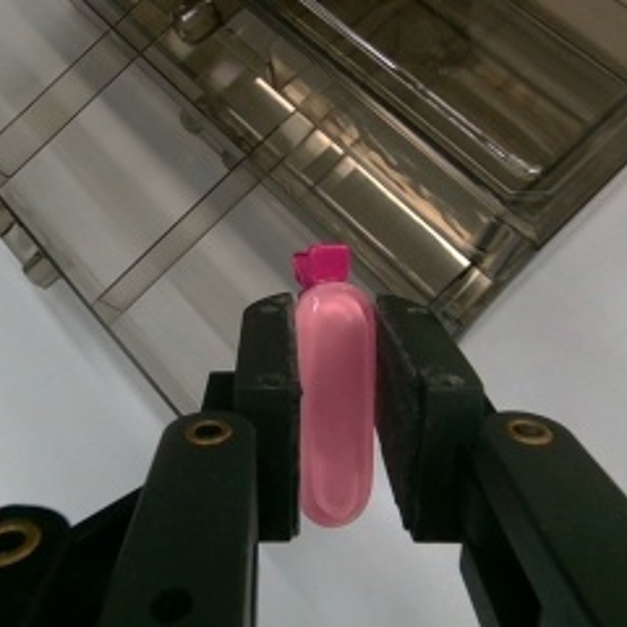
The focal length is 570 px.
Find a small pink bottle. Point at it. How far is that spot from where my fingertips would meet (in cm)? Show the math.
Where the fingertips would meet: pixel (333, 346), depth ≈ 11.2 cm
Small pink bottle: pixel (333, 314), depth ≈ 9.4 cm
Ahead = object depth - fingertip depth = 9.4 - 11.2 = -1.8 cm
Right of the fingertips ≈ -0.2 cm
Down from the fingertips ≈ -0.6 cm
Straight-line distance = √(ahead² + right² + down²) = √((-1.8)² + (-0.2)² + (-0.6)²) = 1.9 cm
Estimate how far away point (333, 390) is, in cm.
9.5
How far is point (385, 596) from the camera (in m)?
0.185
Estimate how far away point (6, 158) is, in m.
0.252
